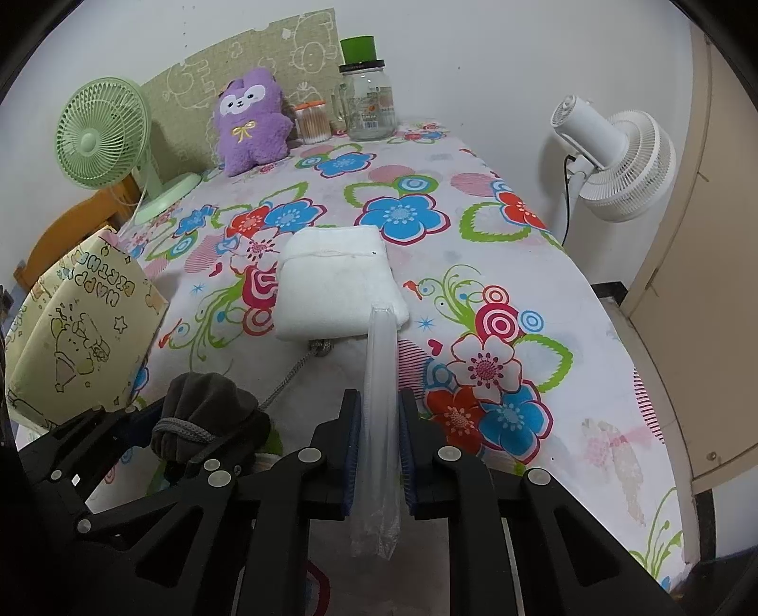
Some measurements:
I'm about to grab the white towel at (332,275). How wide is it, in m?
Around 0.068m across.
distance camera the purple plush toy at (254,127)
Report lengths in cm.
Somewhere near 37.5cm.
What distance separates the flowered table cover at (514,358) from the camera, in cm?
14.6cm from the camera.
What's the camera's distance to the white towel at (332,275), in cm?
I'd say 16.7cm.
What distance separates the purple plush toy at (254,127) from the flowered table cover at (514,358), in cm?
approx 50.2cm
